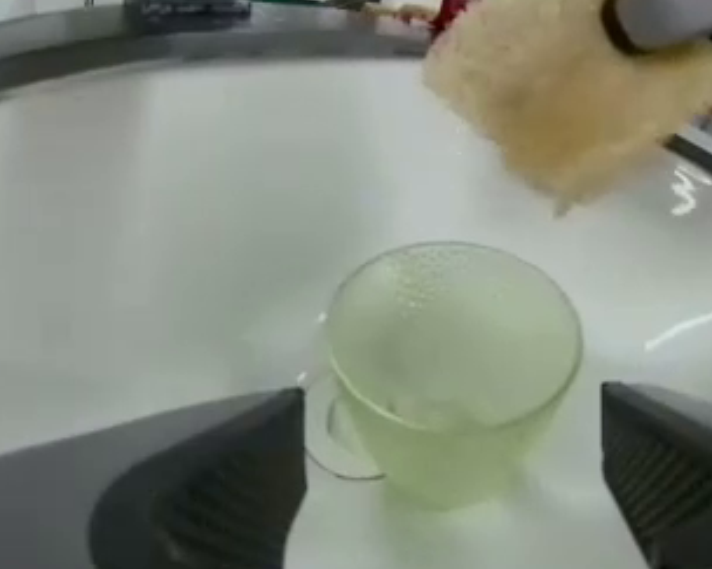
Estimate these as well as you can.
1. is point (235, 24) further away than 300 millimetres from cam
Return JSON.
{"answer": false}
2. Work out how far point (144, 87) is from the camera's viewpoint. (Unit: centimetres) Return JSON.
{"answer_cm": 11.4}
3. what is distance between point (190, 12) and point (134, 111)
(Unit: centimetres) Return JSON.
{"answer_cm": 6.0}
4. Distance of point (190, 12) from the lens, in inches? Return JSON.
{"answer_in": 5.0}
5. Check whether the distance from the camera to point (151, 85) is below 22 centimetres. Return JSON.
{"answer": true}
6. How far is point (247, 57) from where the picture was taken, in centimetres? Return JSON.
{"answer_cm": 13.8}
